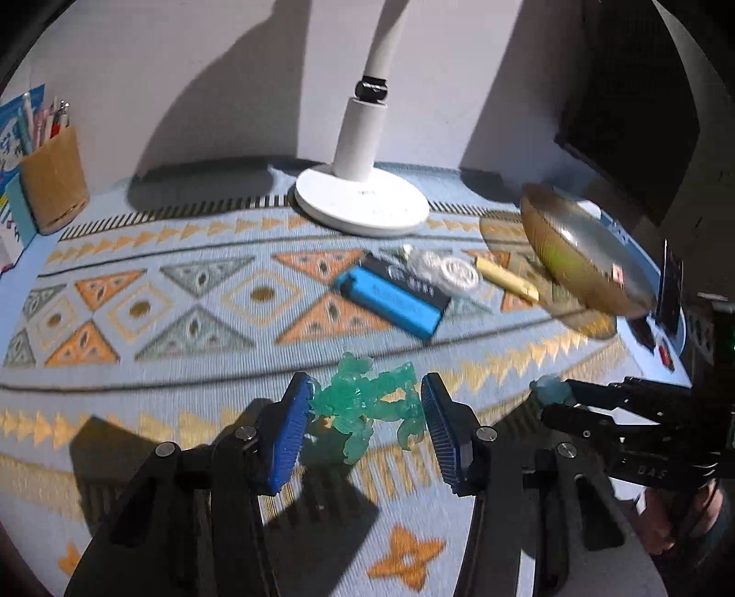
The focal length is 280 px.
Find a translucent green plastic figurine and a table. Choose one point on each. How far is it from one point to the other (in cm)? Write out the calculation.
Translucent green plastic figurine: at (368, 404), depth: about 11.3 cm
Table: at (183, 284), depth: about 18.7 cm
Offset across the image: about 15.3 cm
Depth offset = 18.7 - 11.3 = 7.4 cm
Straight-line distance = sqrt(offset across the image^2 + depth offset^2) = sqrt(15.3^2 + 7.4^2) = 17.0 cm
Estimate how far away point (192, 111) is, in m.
0.241
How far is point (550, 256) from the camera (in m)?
0.274
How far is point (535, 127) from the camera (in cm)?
38.3
